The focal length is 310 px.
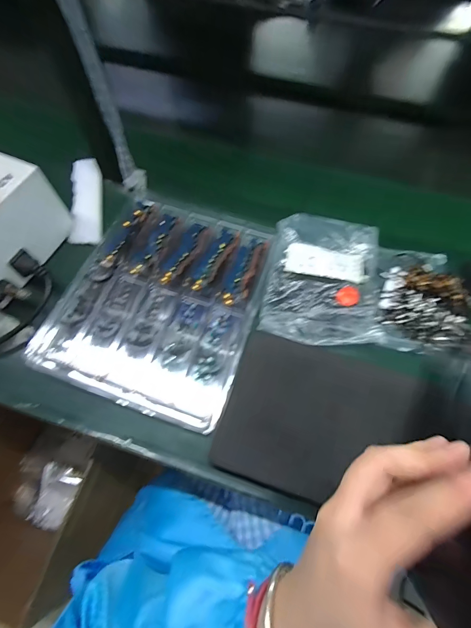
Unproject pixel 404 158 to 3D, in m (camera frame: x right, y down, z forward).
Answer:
(0.558, -0.512, 1.016)

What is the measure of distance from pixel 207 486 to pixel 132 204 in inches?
16.70

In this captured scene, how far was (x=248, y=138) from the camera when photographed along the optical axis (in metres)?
0.948

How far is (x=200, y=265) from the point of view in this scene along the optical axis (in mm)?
403

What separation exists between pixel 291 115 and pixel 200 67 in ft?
1.040

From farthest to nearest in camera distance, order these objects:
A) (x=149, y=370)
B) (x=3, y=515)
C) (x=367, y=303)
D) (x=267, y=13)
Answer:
(x=3, y=515), (x=267, y=13), (x=367, y=303), (x=149, y=370)

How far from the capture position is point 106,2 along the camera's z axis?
118.5 centimetres

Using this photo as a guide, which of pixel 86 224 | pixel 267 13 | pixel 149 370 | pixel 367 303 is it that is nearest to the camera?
pixel 149 370

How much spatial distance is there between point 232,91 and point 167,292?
2.503 ft

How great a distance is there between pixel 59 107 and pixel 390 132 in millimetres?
1248

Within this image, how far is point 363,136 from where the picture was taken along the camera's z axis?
3.301 feet

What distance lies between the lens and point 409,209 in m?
1.070

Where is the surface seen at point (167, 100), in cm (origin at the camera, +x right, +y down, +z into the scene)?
(-16.9, -53.2, 76.9)

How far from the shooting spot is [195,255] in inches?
16.17

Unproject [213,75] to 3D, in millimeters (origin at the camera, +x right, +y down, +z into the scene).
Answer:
(-58, -627, 812)

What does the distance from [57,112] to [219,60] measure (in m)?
0.798

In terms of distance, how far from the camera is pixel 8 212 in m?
0.357

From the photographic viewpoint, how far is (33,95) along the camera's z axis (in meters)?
1.166

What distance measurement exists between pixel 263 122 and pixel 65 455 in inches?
44.64

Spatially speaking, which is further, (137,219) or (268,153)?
(268,153)

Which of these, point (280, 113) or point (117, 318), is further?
point (280, 113)

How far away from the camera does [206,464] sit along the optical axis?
32.0cm

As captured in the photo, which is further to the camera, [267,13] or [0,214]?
[267,13]
